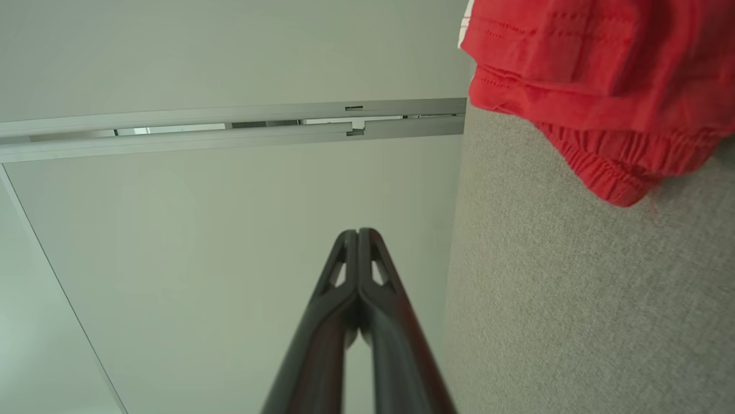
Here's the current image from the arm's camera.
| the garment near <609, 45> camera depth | 11.1 centimetres. |
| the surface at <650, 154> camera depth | 13.5 centimetres. |
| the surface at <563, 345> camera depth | 24.3 centimetres. |
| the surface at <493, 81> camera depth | 18.5 centimetres. |
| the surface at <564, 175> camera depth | 23.1 centimetres. |
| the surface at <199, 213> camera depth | 69.6 centimetres. |
